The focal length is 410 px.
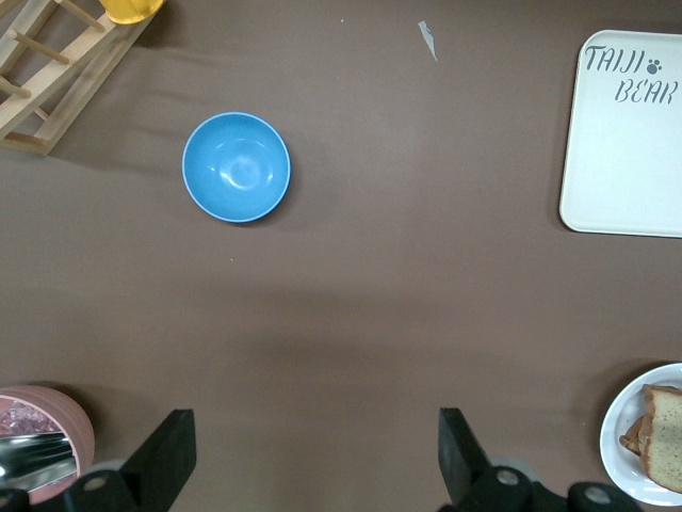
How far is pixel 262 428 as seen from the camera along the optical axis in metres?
0.61

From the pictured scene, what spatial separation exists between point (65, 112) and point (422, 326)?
1.835ft

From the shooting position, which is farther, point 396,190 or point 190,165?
point 396,190

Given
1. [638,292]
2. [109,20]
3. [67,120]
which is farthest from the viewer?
[638,292]

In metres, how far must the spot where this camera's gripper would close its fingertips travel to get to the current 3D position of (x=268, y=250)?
0.43

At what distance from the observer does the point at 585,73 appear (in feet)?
1.78

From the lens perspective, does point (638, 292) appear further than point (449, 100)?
Yes

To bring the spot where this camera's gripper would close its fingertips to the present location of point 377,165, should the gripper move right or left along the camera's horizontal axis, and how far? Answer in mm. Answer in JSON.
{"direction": "right", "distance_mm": 56}

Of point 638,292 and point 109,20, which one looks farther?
point 638,292

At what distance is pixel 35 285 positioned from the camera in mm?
579

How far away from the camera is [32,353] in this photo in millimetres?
593

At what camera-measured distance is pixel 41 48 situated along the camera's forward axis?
1.478ft

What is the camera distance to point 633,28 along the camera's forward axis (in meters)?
0.54

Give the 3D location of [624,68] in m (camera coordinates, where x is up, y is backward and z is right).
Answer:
(0.254, -0.542, 0.371)

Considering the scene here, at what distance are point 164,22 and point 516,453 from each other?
0.79m

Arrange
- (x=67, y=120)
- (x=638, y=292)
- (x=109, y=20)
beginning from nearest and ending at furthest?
1. (x=109, y=20)
2. (x=67, y=120)
3. (x=638, y=292)

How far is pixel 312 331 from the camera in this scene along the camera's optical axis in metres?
0.59

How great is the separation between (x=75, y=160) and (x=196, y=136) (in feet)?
0.63

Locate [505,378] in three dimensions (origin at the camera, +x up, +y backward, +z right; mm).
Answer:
(-173, -605, 237)

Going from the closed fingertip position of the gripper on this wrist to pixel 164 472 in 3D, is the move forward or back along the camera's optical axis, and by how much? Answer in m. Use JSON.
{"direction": "back", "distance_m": 0.039}

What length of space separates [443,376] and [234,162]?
42.1 cm

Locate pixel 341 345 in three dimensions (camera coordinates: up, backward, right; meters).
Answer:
(-0.121, -0.595, -0.004)

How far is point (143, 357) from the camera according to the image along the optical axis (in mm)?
595

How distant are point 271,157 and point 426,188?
0.700 ft

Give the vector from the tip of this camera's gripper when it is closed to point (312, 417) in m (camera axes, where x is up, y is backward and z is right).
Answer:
(-0.170, -0.446, -0.036)

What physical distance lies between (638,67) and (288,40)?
46.4cm

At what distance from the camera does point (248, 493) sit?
2.056 ft
